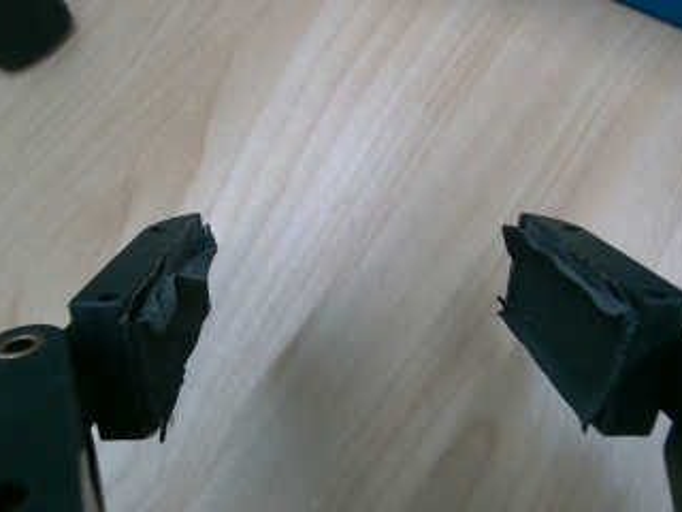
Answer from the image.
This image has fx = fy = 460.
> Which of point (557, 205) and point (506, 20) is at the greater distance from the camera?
point (506, 20)
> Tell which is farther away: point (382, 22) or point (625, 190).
point (382, 22)
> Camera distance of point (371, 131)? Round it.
14 centimetres
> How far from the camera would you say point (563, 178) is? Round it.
13 centimetres
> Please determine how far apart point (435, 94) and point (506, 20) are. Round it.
4 centimetres
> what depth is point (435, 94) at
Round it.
15 centimetres
